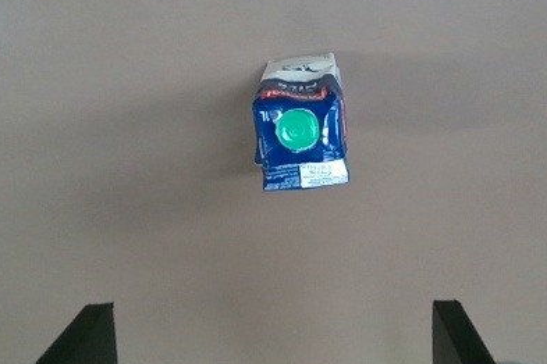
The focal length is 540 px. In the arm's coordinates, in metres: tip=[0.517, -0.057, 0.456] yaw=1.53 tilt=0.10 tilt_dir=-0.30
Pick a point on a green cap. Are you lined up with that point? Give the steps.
Green cap: at (298, 132)
Going straight down, the gripper lands at: (299, 123)
Error right in the image ≈ -0.001 m
Error up in the image ≈ -0.007 m
Image right, in the arm's axes = (cos(yaw), sin(yaw)) = (cos(1.53), sin(1.53)) = (0.041, 0.999)
Image up, in the arm's axes = (-sin(yaw), cos(yaw)) = (-0.999, 0.041)
Move = error right × image right + error up × image up = -0.001 × (0.041, 0.999) + (-0.007) × (-0.999, 0.041) = (0.007, -0.001) m
Target = tip + move = (0.517, -0.057) + (0.007, -0.001) = (0.524, -0.058) m
Length of the move = √(0.007² + (-0.001)²) = 0.007 m
Lined up (within 0.02 m)? 0.007 < 0.02, so yes
